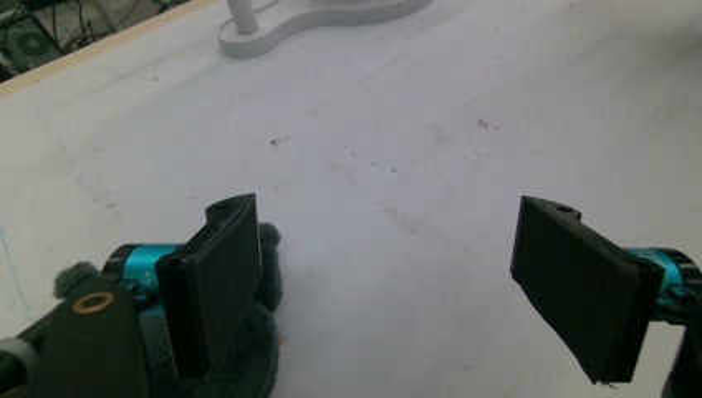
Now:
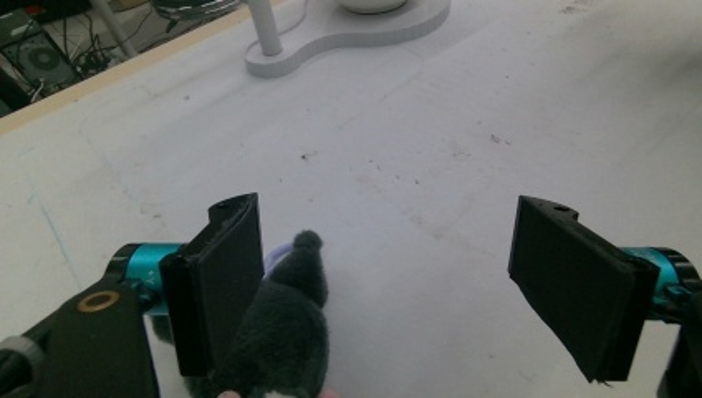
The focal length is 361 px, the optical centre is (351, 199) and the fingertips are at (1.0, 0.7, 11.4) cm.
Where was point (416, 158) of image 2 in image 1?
[395, 144]
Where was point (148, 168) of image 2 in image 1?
[106, 153]
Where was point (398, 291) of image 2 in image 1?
[365, 291]
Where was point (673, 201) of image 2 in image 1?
[675, 193]
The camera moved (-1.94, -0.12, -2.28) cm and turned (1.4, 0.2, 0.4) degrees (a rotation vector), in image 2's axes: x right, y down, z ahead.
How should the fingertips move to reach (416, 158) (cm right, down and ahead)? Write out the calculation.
Match in image 1: (395, 144)
Lens distortion: small
With the camera's turn undone = (395, 144) rotated by (-1.4, -0.2, -0.4) degrees = (393, 153)
Shift in x = 393 - 416 = -23 px
Pixels from centre = 393 - 351 = 42 px
Depth = (focal length * move right - pixels from centre * move ahead) / shift = (361 * (-1.94) - 42 * (-2.28)) / (-23) = (-700.34 - (-95.76)) / (-23) = -604.58 / (-23) = 26.3 cm
Right of the camera = (x - centre x) * depth / focal length = (416 - 351) * 26.3 / 361 = 4.7 cm
Down from the camera = (y - centre y) * depth / focal length = (158 - 199) * 26.3 / 361 = -3.0 cm
Offset = (right, down, depth) - fingertips = (4.7, -3.0, 26.3) - (1.0, 0.7, 11.4) = (3.7, -3.7, 14.9) cm
Between the fingers? no
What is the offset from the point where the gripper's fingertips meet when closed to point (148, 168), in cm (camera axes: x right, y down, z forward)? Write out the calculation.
Match in image 1: (106, 153)
Lens distortion: small
With the camera's turn undone = (106, 153) rotated by (-1.4, -0.2, -0.4) degrees = (105, 164)
Shift in x = 105 - 148 = -43 px
Pixels from centre = 105 - 351 = -246 px
Depth = (focal length * move right - pixels from centre * move ahead) / shift = (361 * (-1.94) - (-246) * (-2.28)) / (-43) = (-700.34 - 560.88) / (-43) = -1261.22 / (-43) = 29.3 cm
Right of the camera = (x - centre x) * depth / focal length = (148 - 351) * 29.3 / 361 = -16.5 cm
Down from the camera = (y - centre y) * depth / focal length = (168 - 199) * 29.3 / 361 = -2.5 cm
Offset = (right, down, depth) - fingertips = (-16.5, -2.5, 29.3) - (1.0, 0.7, 11.4) = (-17.5, -3.2, 17.9) cm
Between the fingers? no
